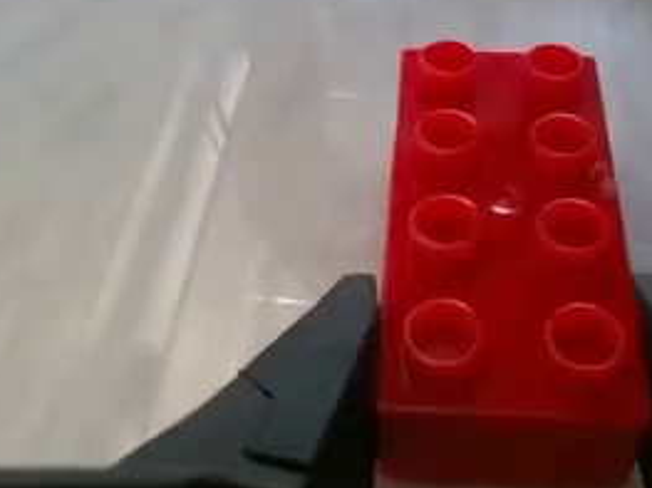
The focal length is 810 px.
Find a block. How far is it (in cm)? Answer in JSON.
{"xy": [514, 385], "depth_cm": 8.7}
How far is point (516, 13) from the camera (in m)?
0.167
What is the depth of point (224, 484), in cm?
4.7
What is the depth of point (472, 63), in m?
0.121
